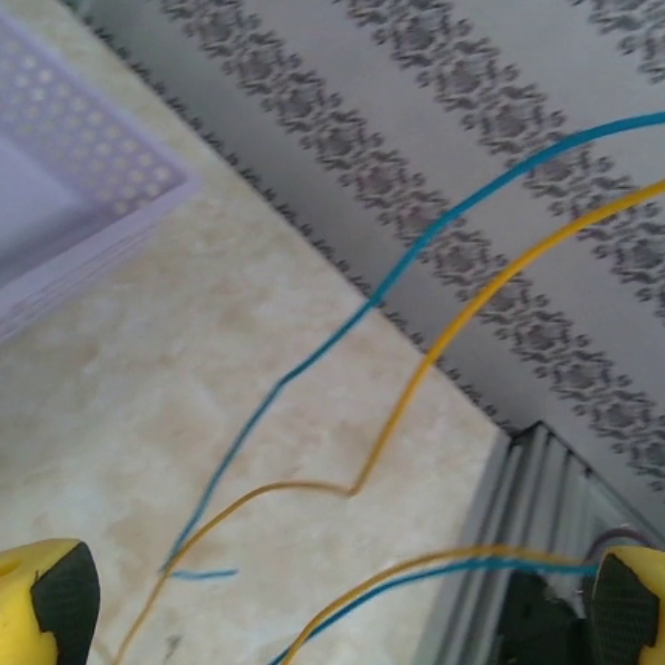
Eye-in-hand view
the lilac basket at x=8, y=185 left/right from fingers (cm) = left 24
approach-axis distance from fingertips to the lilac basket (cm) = 36
